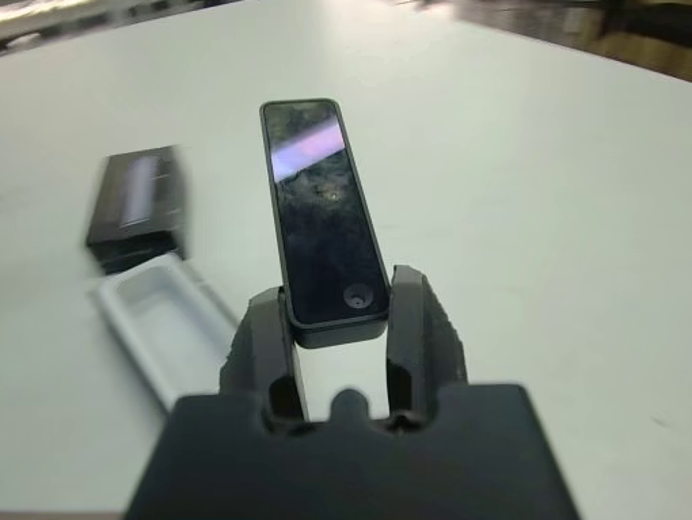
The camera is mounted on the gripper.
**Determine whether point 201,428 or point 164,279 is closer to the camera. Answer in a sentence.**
For point 201,428 versus point 164,279, closer to the camera is point 201,428.

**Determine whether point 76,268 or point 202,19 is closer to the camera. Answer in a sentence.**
For point 76,268 versus point 202,19, closer to the camera is point 76,268.

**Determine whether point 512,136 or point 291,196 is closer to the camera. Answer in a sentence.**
For point 512,136 versus point 291,196, closer to the camera is point 291,196.

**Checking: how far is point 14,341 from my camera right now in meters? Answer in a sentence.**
Point 14,341 lies at roughly 0.231 m from the camera.

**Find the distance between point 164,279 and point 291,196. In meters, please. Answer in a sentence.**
As the crow flies, point 164,279 to point 291,196 is 0.149 m.

